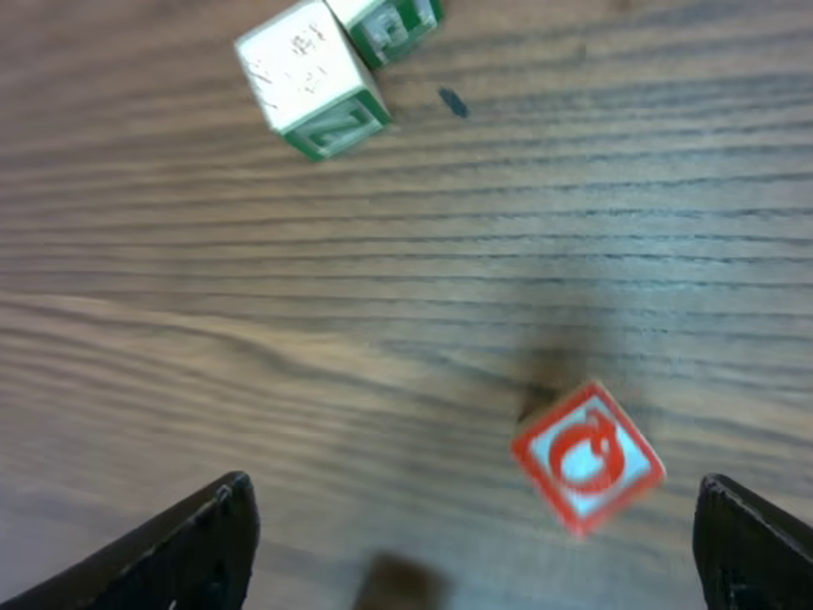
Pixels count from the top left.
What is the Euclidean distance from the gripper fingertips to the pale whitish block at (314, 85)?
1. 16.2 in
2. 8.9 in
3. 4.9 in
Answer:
3
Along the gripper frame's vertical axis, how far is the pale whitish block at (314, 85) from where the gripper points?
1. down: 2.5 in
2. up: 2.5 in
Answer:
2
